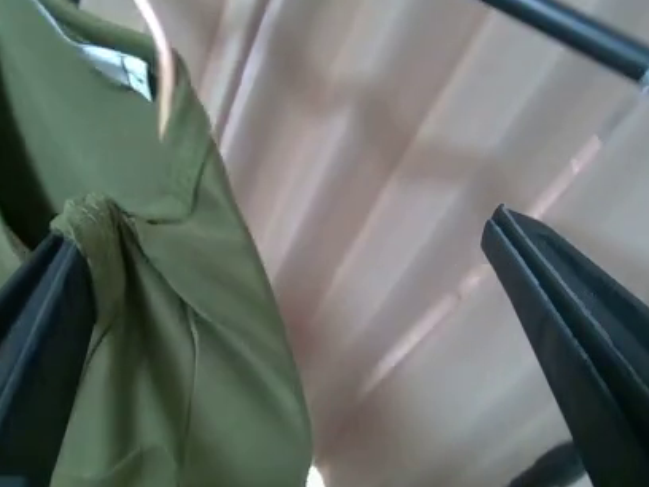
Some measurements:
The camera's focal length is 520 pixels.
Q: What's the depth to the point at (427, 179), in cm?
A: 66.3 cm or so.
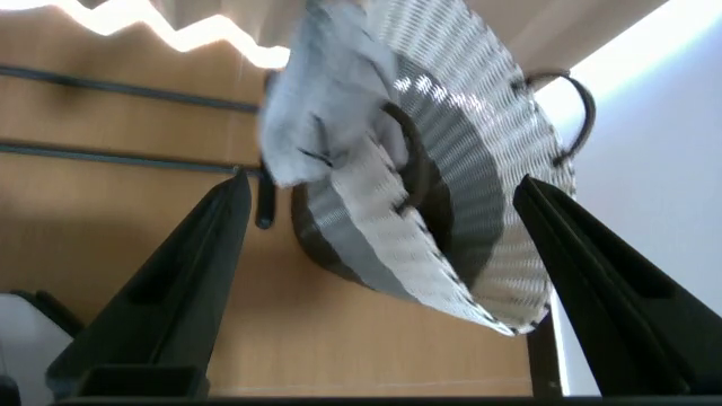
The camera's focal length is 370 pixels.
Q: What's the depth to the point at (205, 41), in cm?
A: 76.6 cm or so.
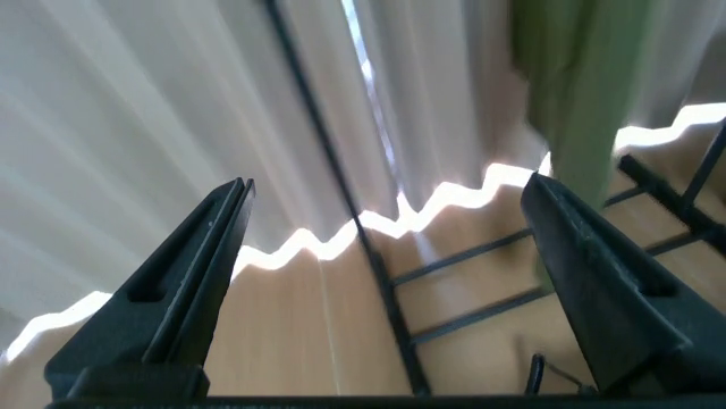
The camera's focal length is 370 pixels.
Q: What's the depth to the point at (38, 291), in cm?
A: 93.1 cm or so.
